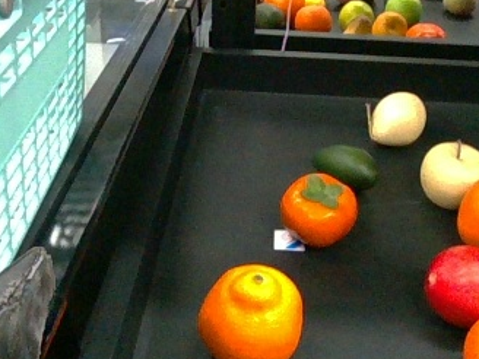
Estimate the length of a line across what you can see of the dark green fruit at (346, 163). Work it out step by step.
Actual size: about 8.1 cm
Opposite edges: (321, 149), (376, 179)
Apparent size = sqrt((376 - 321)^2 + (179 - 149)^2) = 63 px
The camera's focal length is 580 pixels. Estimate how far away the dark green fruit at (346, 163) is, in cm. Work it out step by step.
Distance = focal length * actual size / apparent size = 580 * 8.1 / 63 = 74.6 cm
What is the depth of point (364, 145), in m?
0.868
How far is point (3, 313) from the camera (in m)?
0.082
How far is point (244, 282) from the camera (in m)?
0.489
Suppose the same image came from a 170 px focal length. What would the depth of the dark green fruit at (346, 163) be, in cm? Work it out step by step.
Distance = focal length * actual size / apparent size = 170 * 8.1 / 63 = 21.9 cm
